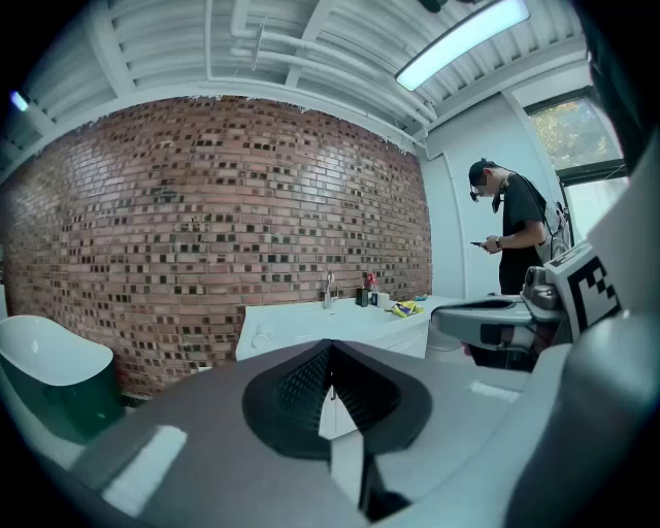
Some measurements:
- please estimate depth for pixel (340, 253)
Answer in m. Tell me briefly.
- It's 1.127 m away.
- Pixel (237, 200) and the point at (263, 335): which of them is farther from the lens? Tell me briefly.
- The more distant is pixel (237, 200).
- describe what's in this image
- A fisheye wrist view of a bathroom-like room with a brick wall, a green and white tub, a white sink unit, and a person in black standing by the window, with the gripper in the foreground.
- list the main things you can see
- brick wall, bathtub, sink with faucet, bottles, yellow cloth, person, window, ceiling light, gripper
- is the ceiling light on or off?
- on
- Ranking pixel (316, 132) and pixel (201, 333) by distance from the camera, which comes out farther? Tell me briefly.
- It's pixel (316, 132).
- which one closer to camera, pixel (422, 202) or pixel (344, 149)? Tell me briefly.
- Pixel (344, 149) is in front.
